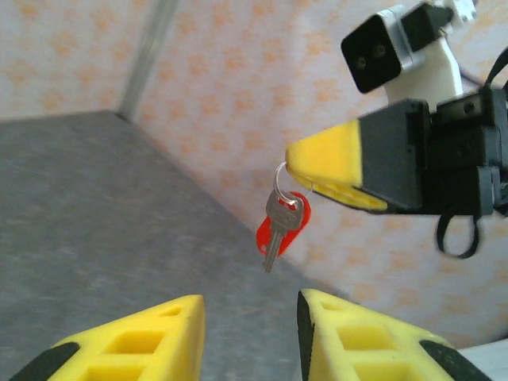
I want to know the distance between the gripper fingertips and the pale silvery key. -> 86 millimetres
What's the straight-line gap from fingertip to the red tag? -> 96 millimetres
